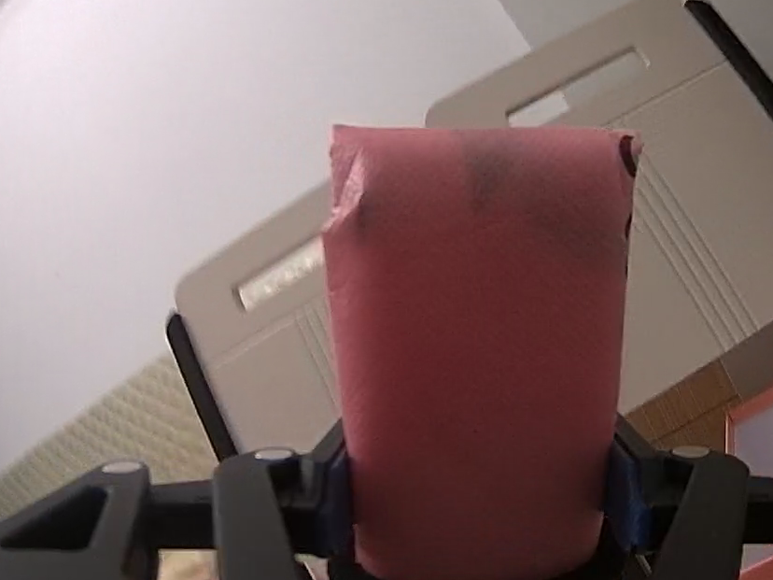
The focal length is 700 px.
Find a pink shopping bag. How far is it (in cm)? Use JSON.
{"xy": [479, 353], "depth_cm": 10.0}
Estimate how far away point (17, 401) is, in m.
2.011
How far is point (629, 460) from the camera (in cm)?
9.8
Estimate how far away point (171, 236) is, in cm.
181.8
